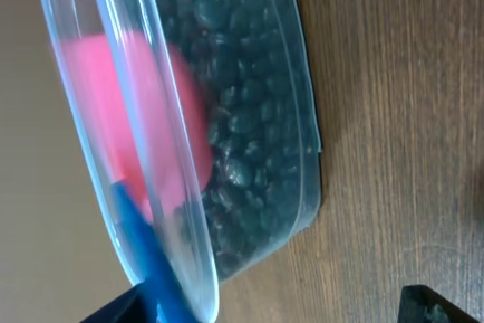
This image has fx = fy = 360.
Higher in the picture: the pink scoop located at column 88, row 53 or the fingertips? The pink scoop located at column 88, row 53 is higher in the picture.
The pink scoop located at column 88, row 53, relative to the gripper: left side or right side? Going by the photo, left.
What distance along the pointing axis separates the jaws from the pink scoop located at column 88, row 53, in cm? 10.4 centimeters forward.
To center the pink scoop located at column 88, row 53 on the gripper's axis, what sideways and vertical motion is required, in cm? It's 9.3 centimeters left and 5.0 centimeters up.
